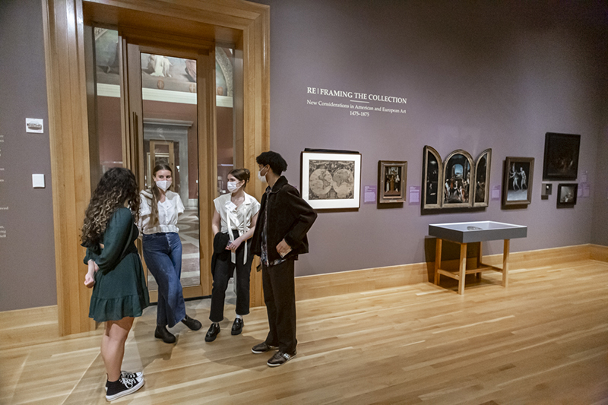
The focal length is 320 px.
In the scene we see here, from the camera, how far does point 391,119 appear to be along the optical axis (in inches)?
203

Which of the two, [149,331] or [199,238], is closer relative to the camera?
[149,331]

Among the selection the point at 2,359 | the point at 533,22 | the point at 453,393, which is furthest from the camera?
the point at 533,22

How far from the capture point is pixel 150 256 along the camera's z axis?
3391 millimetres

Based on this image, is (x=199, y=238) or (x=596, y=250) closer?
(x=199, y=238)

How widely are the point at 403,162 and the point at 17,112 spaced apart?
4.95m

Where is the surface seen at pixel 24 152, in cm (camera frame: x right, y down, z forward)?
(-293, -53, 341)

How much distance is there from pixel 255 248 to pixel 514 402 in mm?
2490

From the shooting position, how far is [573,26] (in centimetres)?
657

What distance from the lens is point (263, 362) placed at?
121 inches

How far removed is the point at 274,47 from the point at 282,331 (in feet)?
11.5

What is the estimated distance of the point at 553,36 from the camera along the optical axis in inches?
251

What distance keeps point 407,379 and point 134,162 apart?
3.97 metres

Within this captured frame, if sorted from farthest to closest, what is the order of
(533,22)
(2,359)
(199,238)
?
(533,22), (199,238), (2,359)

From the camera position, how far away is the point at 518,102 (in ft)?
20.2

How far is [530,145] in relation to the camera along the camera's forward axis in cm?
639

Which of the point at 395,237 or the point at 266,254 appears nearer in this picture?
the point at 266,254

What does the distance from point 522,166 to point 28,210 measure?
7.72 meters

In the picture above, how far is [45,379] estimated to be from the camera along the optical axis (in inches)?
110

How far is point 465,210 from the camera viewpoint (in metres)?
5.88

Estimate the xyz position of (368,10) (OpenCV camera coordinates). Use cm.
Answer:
(95, -285, 480)

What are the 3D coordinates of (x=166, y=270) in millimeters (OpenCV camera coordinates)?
(-1442, 715, 3391)

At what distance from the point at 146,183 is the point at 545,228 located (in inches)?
297
